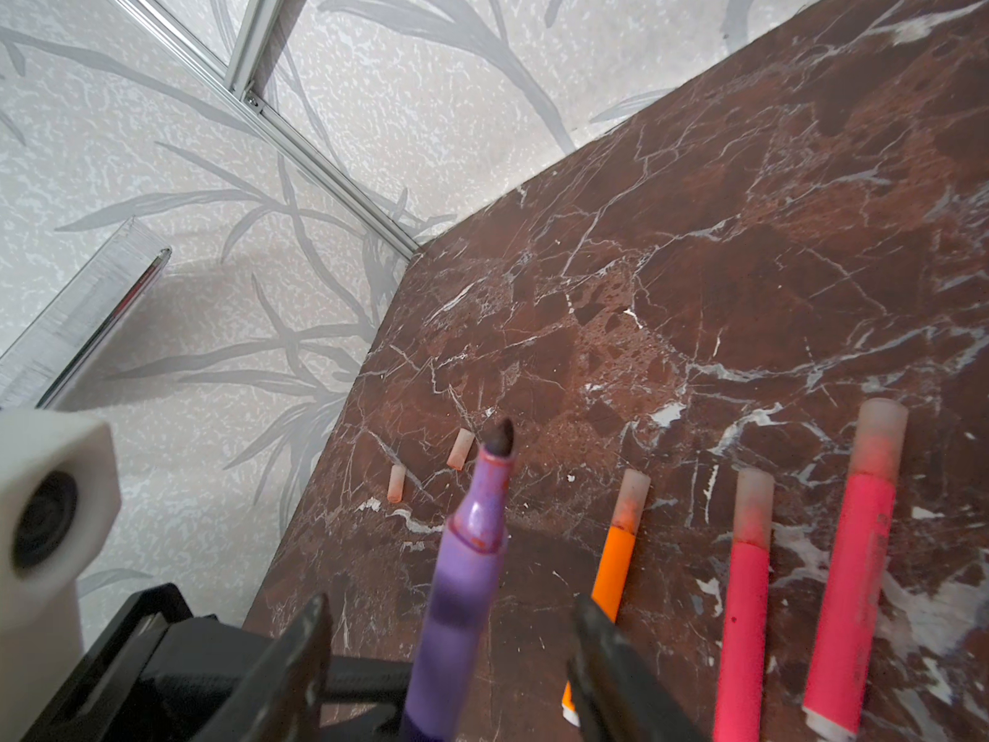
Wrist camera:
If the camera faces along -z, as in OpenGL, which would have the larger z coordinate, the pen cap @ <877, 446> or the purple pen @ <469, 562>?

the purple pen

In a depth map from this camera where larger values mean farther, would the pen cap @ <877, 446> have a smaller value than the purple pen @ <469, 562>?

no

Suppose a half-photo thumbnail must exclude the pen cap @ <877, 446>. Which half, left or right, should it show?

left

